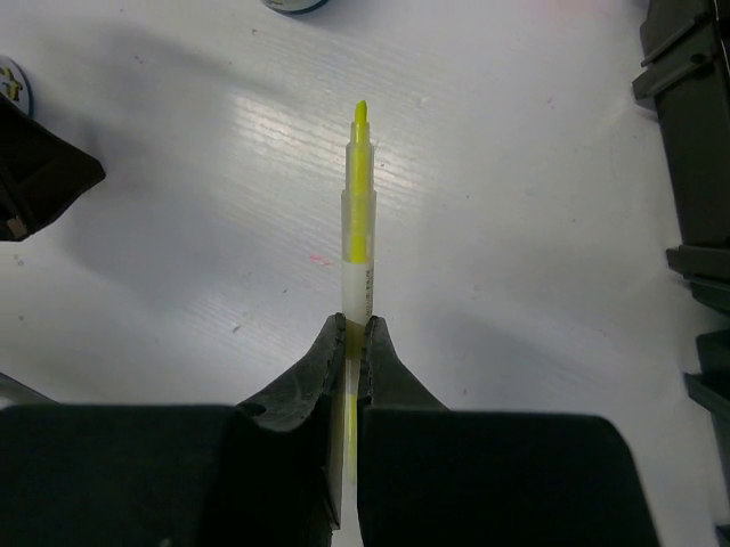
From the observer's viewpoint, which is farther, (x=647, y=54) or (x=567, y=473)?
(x=647, y=54)

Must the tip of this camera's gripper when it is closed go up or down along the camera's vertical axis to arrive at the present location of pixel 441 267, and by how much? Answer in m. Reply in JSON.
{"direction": "up", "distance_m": 0.021}

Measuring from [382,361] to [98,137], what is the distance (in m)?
0.276

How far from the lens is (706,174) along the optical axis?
192 millimetres

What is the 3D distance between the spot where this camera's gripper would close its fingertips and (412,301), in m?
0.116

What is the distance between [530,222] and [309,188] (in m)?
0.128

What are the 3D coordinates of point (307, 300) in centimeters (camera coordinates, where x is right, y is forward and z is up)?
(-4.1, 27.2, -1.8)

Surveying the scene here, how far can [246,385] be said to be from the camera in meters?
0.285

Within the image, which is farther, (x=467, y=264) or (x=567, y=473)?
(x=467, y=264)

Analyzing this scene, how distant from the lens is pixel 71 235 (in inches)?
11.56

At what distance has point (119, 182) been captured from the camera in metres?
0.284

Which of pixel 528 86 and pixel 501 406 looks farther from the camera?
pixel 501 406

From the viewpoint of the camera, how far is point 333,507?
0.083 meters

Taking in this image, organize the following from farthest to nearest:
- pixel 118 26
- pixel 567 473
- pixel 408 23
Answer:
pixel 118 26, pixel 408 23, pixel 567 473

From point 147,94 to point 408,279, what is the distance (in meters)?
0.198

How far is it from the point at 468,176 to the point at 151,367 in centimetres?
23.7

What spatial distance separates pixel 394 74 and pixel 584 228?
13.5 centimetres

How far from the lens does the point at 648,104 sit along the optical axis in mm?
230

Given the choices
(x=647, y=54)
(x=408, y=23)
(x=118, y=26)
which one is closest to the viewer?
(x=647, y=54)

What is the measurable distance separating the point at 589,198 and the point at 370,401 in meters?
0.208

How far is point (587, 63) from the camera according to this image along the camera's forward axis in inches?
9.19

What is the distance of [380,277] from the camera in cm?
26.4

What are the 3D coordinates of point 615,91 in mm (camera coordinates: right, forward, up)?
(126, 233, 94)

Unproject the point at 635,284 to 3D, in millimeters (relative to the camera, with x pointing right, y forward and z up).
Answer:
(142, 241, -8)

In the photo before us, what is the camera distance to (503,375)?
25.8 centimetres

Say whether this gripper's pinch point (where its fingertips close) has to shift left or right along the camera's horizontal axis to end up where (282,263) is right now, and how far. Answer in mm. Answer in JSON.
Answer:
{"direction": "left", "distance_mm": 50}

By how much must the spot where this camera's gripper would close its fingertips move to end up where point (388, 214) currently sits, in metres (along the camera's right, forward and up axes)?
(0.014, 0.110, 0.051)
